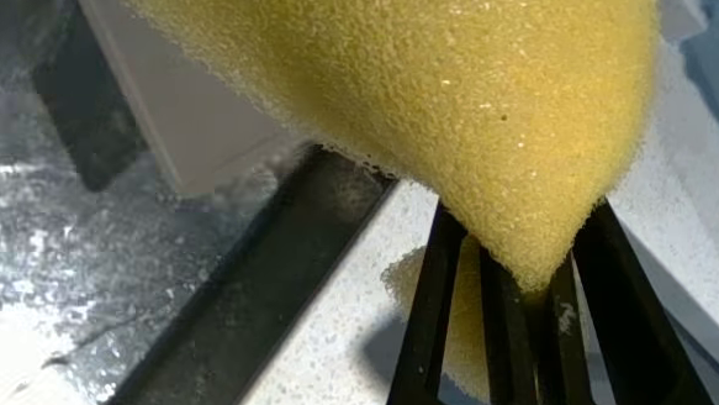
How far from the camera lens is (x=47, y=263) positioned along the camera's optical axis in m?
0.636

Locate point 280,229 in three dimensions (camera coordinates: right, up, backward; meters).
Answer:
(-0.066, -0.022, -0.696)

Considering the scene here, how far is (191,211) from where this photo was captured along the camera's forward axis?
2.239ft

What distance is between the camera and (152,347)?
652 mm

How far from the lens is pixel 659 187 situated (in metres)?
0.660

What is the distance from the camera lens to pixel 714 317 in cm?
64.7

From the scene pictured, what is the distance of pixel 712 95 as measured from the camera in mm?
720

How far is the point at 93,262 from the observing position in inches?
25.57

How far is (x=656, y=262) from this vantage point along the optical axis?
2.031 feet

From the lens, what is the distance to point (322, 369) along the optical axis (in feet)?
1.603

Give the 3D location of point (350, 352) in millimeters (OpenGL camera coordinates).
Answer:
(-4, -92, -500)
